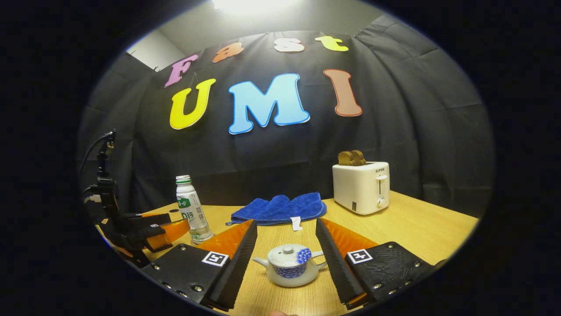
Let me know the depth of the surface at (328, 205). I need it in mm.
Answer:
about 514 millimeters
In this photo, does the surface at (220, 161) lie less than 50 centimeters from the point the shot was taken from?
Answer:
no
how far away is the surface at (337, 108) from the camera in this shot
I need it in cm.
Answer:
about 61.9 centimeters
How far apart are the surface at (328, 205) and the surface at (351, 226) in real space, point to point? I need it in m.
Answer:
about 0.212 meters
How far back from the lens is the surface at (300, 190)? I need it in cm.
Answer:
about 61.0 centimeters
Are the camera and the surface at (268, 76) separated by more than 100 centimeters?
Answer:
no
